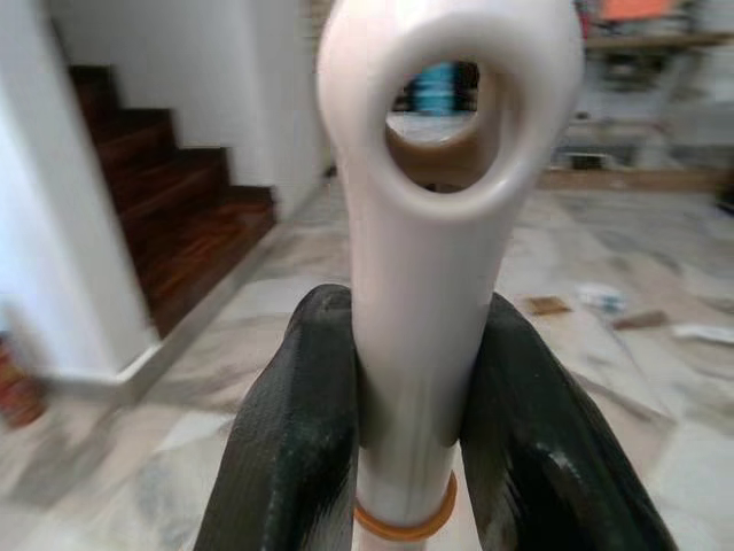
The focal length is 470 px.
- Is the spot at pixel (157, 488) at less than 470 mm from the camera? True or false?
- false
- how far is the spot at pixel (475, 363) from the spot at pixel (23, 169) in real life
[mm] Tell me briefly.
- They're about 1156 mm apart.
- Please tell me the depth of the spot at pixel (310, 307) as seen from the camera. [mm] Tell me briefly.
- 82 mm, roughly.
